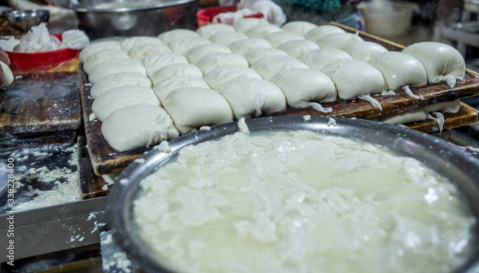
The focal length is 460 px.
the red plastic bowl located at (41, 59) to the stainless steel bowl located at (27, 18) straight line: 31.4 cm
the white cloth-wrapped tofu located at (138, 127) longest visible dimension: 12.0 cm
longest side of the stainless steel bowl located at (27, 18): 12.8 cm
